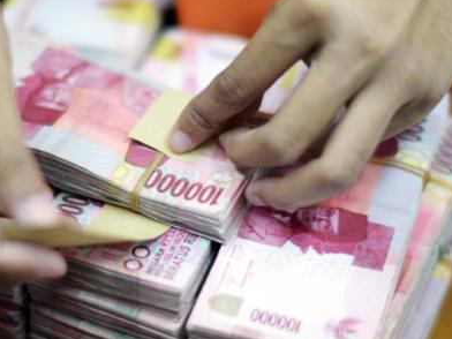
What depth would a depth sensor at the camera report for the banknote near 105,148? 53.8cm
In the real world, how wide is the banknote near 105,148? 5.8cm
